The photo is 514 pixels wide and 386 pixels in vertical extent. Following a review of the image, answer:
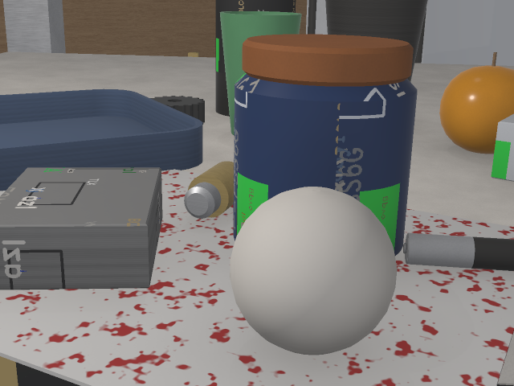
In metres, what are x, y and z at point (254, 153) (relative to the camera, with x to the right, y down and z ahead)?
(-0.001, -0.017, 0.283)

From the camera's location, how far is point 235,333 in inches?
9.57

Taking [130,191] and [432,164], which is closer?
[130,191]

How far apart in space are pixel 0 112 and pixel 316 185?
15.24 inches

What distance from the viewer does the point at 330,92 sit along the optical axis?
0.263 m

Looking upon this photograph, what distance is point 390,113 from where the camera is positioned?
0.887 ft

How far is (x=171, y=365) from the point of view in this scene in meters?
0.222

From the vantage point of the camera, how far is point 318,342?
0.210 m

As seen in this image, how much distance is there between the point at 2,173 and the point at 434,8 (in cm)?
336.4

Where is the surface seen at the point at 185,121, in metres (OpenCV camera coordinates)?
(-0.053, -0.053, 0.495)

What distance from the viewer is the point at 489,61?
3.214 m

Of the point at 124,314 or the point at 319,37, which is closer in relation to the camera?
the point at 124,314

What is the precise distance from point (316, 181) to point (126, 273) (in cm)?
8.6

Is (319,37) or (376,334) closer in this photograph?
(376,334)

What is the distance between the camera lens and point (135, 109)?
59.0cm

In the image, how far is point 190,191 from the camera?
0.345 meters

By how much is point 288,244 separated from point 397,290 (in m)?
0.093
